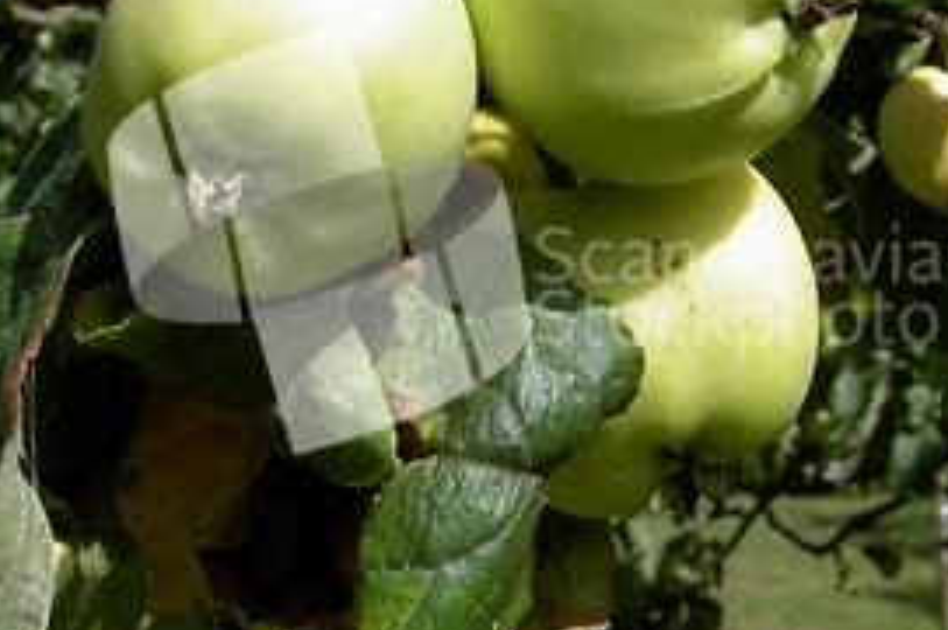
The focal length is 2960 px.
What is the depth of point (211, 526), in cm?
52.7
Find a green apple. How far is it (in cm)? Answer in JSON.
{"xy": [278, 89], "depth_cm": 47.5}
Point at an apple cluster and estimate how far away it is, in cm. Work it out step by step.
Location: (568, 71)
Edges: (92, 71), (799, 120)
Size in pixels = √((799 - 92)² + (120 - 71)²) = 709 px
True size ≈ 12.3 cm
Depth = focal length × true size / size in pixels = 2960 × 12.3 / 709 = 51.4 cm
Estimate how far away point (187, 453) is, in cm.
52.5
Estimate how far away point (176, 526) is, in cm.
52.8
